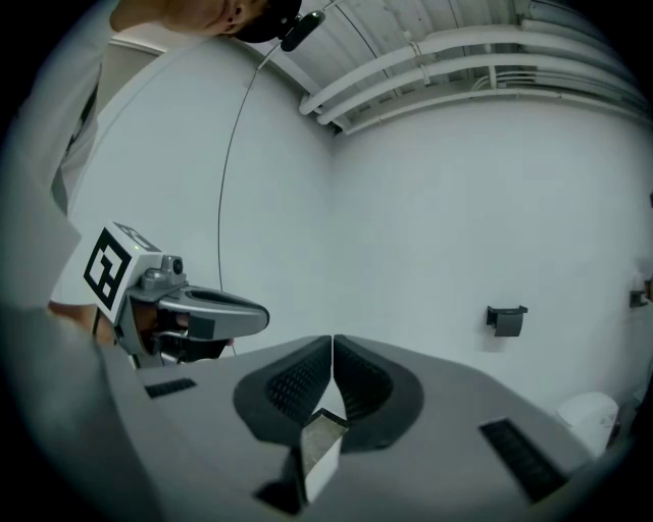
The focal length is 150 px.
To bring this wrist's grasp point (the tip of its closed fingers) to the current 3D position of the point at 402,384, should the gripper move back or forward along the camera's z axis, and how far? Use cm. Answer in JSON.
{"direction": "back", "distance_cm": 5.8}

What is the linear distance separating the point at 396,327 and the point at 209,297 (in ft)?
3.078

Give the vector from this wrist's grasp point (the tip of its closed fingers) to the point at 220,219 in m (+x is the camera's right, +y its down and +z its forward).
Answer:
(-0.499, -0.247, 0.514)

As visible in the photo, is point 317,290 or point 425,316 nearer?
point 425,316

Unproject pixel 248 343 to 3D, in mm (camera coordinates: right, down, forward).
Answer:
(-421, 427, 693)

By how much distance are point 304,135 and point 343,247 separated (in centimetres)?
99.4

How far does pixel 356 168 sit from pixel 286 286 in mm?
1071

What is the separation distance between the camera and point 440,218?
749mm

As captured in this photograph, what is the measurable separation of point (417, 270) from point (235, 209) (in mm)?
1026

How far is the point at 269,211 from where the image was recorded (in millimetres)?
834

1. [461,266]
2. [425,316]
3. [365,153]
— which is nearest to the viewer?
[461,266]

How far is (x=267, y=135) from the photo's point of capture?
79.6 centimetres

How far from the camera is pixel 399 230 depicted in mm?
896

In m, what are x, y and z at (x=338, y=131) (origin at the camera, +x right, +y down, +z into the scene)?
(0.096, -1.388, 1.350)

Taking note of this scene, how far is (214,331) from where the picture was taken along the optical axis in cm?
10.2

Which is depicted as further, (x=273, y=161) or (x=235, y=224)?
(x=273, y=161)

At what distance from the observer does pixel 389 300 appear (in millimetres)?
887

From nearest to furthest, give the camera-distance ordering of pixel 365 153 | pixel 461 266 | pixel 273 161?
pixel 461 266, pixel 273 161, pixel 365 153

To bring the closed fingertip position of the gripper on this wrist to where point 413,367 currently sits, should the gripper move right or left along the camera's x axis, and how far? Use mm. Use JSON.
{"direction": "right", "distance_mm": 46}

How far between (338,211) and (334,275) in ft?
1.706

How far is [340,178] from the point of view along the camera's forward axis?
4.088 feet

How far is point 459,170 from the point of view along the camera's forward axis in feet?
2.219

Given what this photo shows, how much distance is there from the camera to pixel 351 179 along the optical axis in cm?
117.1

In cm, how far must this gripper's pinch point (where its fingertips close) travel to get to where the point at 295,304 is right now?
90.8

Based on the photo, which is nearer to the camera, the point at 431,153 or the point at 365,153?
the point at 431,153

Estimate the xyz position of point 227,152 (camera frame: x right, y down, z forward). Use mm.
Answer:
(-529, -564, 612)

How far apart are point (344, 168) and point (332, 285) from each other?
101.4 cm
